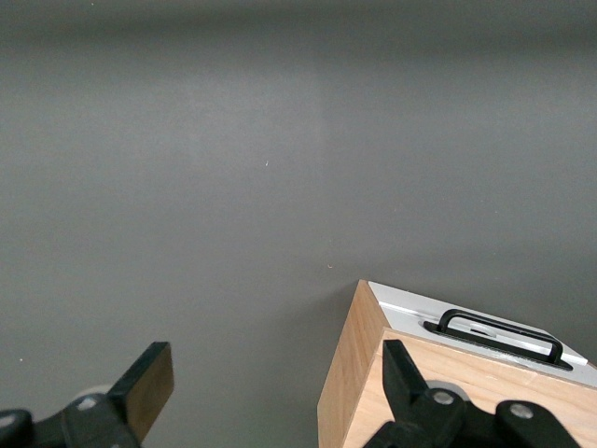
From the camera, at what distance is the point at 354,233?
2.033 feet

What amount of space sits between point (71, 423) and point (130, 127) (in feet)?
1.94

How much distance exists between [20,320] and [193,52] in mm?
571

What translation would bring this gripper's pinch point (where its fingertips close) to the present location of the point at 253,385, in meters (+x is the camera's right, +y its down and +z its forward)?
(-0.079, 0.228, 0.502)

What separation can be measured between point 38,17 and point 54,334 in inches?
21.26

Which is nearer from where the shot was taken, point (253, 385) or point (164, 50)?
point (164, 50)

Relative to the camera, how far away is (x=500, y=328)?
466 mm

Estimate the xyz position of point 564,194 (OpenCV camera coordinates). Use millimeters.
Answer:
(443, -56, 602)

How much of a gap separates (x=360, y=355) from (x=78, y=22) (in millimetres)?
671

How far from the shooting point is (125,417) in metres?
0.11

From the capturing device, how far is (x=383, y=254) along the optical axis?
0.62 m

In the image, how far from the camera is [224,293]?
0.64m

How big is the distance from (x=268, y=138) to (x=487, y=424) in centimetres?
54.8

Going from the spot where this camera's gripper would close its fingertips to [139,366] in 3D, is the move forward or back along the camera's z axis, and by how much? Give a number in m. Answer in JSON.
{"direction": "back", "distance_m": 0.034}

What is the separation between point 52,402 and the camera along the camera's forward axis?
679mm

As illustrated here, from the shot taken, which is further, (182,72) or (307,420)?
(307,420)

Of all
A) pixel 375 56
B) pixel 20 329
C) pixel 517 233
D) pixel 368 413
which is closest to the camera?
pixel 368 413

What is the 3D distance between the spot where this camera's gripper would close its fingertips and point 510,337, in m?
0.45

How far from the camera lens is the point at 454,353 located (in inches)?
16.64

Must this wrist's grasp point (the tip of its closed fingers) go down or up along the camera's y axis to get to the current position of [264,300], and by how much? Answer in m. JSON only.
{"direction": "down", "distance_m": 0.065}

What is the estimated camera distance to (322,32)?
571mm

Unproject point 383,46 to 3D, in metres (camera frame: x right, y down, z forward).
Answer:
(0.131, -0.290, 0.572)

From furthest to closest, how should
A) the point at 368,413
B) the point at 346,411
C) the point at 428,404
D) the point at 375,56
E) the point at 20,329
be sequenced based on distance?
1. the point at 20,329
2. the point at 375,56
3. the point at 346,411
4. the point at 368,413
5. the point at 428,404

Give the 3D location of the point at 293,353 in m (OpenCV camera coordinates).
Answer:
(-0.015, 0.227, 0.655)

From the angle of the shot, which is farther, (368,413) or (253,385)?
(253,385)

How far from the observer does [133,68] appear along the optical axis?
58.5 cm

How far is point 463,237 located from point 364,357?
289 millimetres
